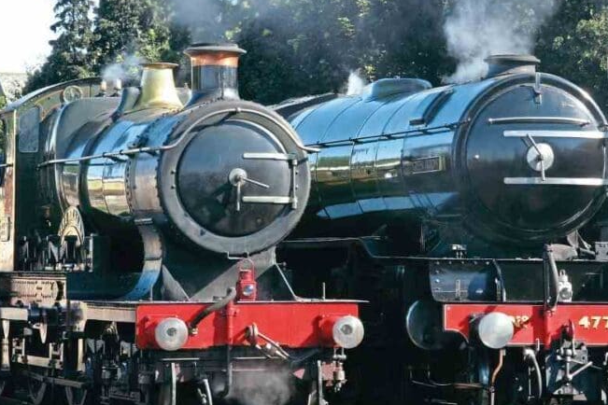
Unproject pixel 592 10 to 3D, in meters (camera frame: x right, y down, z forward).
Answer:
(5.27, -3.51, 26.07)

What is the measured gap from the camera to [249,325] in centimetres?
1183

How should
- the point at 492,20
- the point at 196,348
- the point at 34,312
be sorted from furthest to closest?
1. the point at 492,20
2. the point at 34,312
3. the point at 196,348

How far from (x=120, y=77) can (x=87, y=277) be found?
10.9 feet

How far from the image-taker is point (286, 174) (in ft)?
41.0

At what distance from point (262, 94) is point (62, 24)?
8532 mm

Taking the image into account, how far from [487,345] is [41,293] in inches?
178

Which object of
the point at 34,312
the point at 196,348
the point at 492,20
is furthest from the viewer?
the point at 492,20

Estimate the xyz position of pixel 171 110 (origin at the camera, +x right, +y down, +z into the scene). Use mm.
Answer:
(-1242, -862, 13509)

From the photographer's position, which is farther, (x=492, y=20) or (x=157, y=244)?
(x=492, y=20)

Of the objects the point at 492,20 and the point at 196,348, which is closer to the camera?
the point at 196,348

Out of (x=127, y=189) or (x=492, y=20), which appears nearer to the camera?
(x=127, y=189)

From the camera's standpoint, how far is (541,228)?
12875mm

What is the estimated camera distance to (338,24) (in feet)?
112

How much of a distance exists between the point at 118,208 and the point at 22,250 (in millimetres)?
2654

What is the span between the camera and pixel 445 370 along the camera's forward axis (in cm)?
1343

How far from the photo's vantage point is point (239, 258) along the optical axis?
12.5 m

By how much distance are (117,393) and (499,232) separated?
365cm

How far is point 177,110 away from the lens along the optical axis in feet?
42.1

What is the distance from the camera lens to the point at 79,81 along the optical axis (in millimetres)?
15495

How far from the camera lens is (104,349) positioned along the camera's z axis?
42.1ft

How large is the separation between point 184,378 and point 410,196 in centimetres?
289

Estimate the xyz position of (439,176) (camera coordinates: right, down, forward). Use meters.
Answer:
(1.21, -0.23, 12.82)
